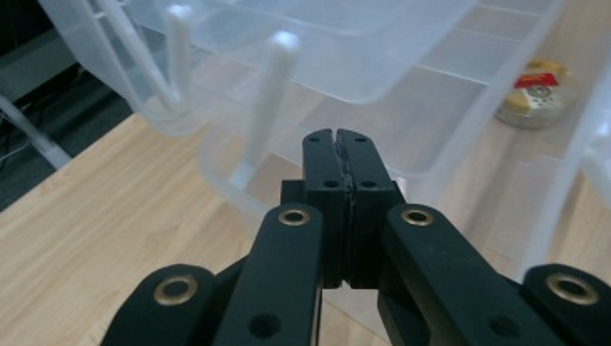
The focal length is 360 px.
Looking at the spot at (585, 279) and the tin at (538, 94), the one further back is the tin at (538, 94).
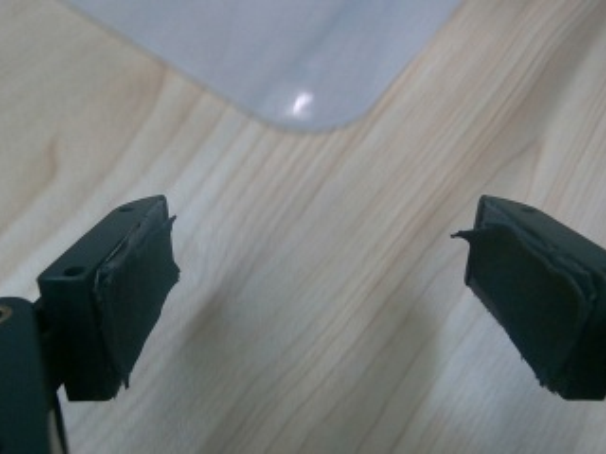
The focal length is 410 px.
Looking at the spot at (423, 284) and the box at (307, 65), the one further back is the box at (307, 65).
